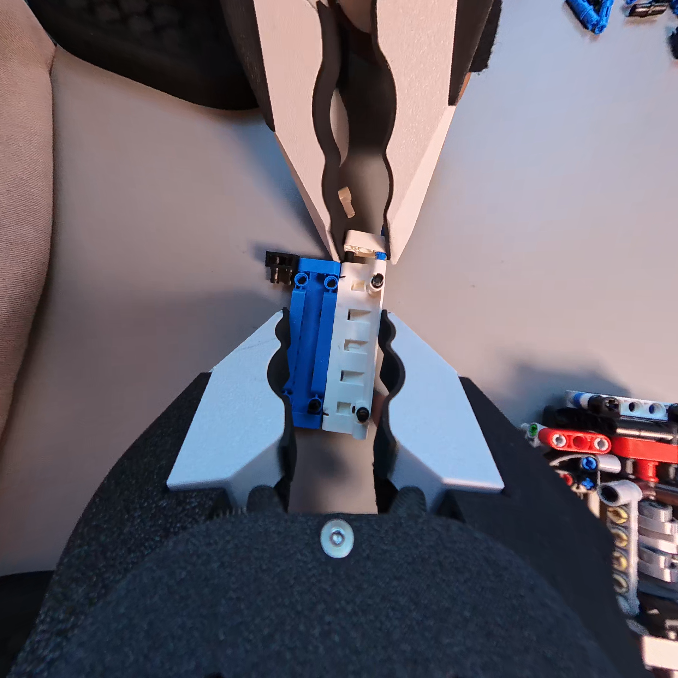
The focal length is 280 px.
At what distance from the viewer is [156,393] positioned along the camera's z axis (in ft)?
0.525

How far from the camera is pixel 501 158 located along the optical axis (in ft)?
0.518

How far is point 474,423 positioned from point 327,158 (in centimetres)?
11.6

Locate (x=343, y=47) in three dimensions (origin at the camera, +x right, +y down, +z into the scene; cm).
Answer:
(0.2, -13.3, 12.9)

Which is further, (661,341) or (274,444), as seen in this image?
(661,341)

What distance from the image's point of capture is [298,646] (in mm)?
39

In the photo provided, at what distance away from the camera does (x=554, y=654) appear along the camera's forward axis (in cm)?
3.8

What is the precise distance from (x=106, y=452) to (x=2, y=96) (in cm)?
19.8

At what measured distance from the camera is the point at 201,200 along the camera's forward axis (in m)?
0.169

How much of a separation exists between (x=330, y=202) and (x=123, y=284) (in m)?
0.132

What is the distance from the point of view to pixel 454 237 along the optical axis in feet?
0.512

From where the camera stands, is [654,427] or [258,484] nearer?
[258,484]

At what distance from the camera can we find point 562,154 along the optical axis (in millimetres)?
156

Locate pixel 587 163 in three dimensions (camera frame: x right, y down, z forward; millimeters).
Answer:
(134, -95, 154)

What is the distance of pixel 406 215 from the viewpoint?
12.6cm

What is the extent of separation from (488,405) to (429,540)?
45mm

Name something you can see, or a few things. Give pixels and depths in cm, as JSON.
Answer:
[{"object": "blue-and-white panel assembly", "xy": [335, 352], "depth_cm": 14.7}]

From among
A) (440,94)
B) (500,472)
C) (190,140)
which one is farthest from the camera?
(190,140)
